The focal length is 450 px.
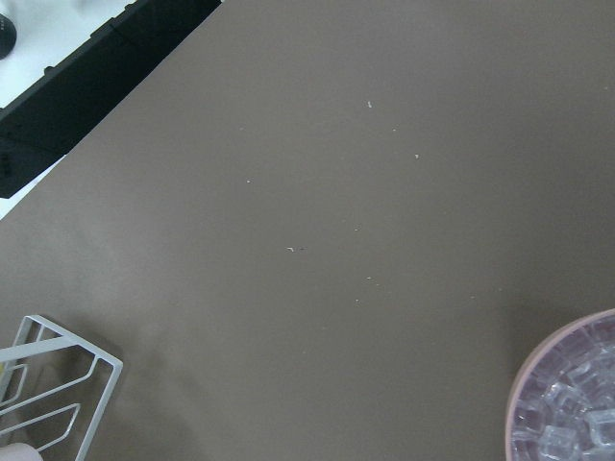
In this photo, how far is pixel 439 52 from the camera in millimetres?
439

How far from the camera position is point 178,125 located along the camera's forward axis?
1.628 ft

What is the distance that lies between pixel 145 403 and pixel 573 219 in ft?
1.525

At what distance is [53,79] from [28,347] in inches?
11.11

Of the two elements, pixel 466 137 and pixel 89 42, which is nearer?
pixel 466 137

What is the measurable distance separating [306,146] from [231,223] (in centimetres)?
11.3

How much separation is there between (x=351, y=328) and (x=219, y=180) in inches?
8.21

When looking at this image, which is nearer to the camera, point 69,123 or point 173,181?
point 173,181

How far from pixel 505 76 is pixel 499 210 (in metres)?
0.129

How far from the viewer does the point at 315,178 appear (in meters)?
0.457

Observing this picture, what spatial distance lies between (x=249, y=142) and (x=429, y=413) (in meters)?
0.324

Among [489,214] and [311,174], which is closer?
[489,214]

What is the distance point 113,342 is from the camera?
49.4cm

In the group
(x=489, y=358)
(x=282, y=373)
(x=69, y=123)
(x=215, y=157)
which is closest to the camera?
(x=489, y=358)

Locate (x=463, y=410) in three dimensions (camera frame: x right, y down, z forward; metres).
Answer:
(0.143, 0.164, 0.412)

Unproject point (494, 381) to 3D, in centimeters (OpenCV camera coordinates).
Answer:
(17.0, 13.6, 40.8)

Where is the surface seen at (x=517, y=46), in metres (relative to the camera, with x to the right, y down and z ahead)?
(0.199, -0.177, 0.423)

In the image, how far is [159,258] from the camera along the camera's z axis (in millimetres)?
490

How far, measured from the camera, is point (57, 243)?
1.705ft

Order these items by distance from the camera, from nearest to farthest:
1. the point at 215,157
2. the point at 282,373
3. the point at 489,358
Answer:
1. the point at 489,358
2. the point at 282,373
3. the point at 215,157

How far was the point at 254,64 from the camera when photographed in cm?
48.1

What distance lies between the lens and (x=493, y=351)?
1.345 feet

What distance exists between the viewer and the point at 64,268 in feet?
1.689
